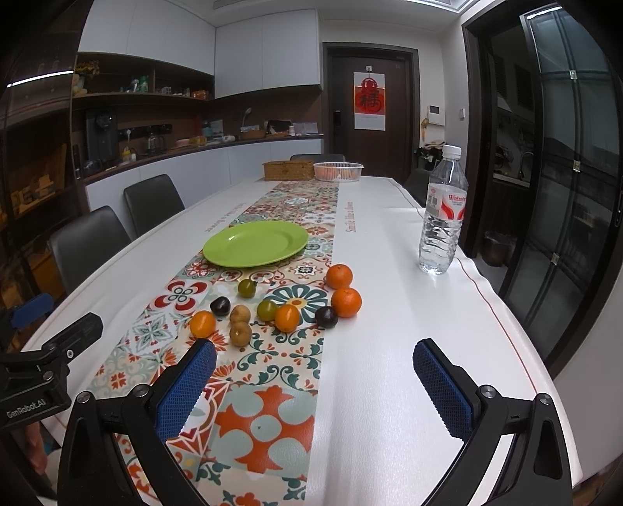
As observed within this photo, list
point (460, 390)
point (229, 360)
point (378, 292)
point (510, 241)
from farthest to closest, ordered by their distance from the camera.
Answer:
point (510, 241), point (378, 292), point (229, 360), point (460, 390)

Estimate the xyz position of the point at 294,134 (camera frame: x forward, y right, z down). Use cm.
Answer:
(204.1, -20.2, -127.8)

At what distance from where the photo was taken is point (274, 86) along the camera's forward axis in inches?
64.16

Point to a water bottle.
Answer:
[443,212]

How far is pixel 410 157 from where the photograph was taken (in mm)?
2164

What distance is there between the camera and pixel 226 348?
0.845 feet

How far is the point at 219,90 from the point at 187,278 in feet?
7.240

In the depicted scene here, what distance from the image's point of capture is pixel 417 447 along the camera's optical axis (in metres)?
0.151

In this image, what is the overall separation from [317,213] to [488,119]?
180.7 centimetres

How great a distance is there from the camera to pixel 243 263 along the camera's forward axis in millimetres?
399

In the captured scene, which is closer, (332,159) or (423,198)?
(423,198)

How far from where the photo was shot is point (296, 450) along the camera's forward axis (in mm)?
157

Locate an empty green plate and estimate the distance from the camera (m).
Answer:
(255,243), 0.494 m

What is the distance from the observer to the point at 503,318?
27.3cm

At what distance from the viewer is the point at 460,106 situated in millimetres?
1447

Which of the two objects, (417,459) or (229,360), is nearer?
(417,459)

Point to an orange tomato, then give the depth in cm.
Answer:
(203, 324), 26.2 cm

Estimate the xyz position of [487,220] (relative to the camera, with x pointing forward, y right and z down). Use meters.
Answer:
(1.691, 1.515, -0.419)

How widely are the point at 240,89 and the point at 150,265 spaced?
2.037 m

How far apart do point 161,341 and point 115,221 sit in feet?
2.881
